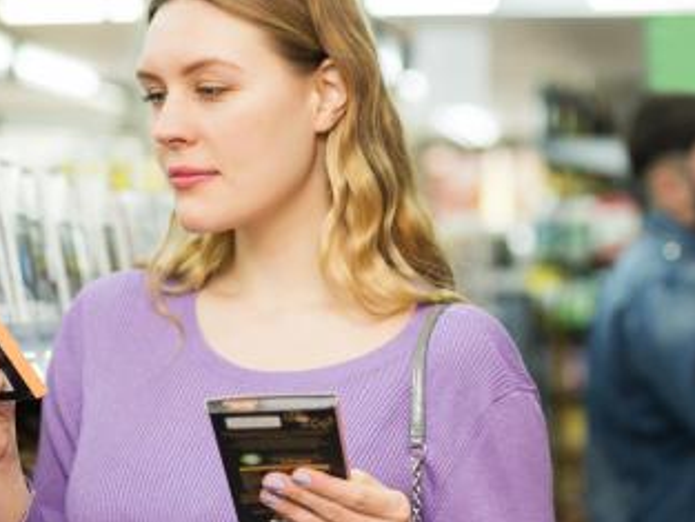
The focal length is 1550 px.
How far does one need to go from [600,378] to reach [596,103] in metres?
6.15

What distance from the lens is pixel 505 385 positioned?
142 centimetres

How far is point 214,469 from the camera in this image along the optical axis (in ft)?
4.46

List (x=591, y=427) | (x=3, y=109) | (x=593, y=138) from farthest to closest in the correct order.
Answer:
(x=3, y=109) → (x=593, y=138) → (x=591, y=427)

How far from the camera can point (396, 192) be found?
155 centimetres

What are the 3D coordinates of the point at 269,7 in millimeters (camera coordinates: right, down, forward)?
(-71, -231, 1436)

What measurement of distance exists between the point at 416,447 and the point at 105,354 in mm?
330

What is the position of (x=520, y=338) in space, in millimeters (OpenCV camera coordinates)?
(751, 337, 6711)

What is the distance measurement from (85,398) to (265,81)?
34 centimetres

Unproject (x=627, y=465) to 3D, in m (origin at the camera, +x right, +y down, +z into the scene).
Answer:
(0.55, 0.40, 3.03)

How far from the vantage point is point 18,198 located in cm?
165

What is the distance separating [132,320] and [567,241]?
6.85 m

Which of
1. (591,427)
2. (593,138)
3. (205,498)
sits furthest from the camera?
(593,138)

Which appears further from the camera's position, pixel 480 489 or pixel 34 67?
pixel 34 67

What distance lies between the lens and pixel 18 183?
1.66 meters

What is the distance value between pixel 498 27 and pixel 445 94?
2.61 m

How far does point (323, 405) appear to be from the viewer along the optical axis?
3.71 ft

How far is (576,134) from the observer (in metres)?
8.72

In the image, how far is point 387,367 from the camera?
139 centimetres

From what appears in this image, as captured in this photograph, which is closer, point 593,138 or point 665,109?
point 665,109

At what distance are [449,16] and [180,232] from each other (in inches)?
405

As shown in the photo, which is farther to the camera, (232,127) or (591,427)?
(591,427)

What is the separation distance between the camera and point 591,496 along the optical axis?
309cm
